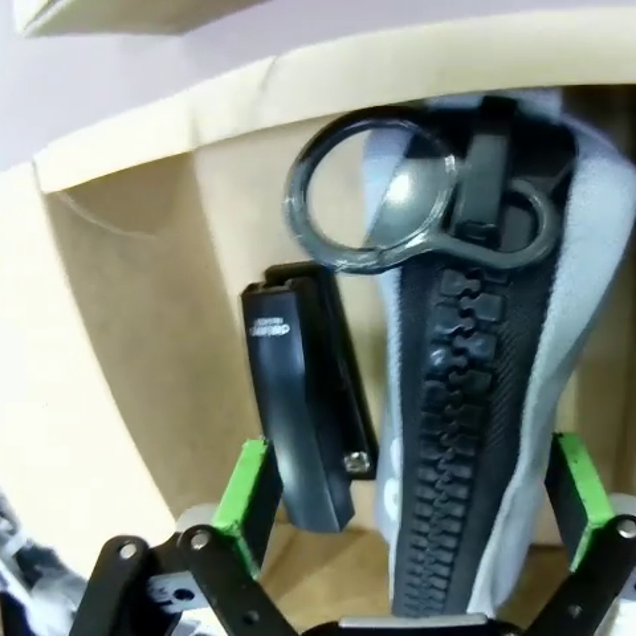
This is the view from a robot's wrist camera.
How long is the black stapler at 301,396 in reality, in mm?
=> Roughly 121 mm.
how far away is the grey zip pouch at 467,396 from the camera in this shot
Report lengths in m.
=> Somewhere near 0.10 m.
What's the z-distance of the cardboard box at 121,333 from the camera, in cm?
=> The camera is 16 cm from the cardboard box at 121,333.
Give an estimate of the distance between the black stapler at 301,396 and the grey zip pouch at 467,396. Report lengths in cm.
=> I get 10 cm.
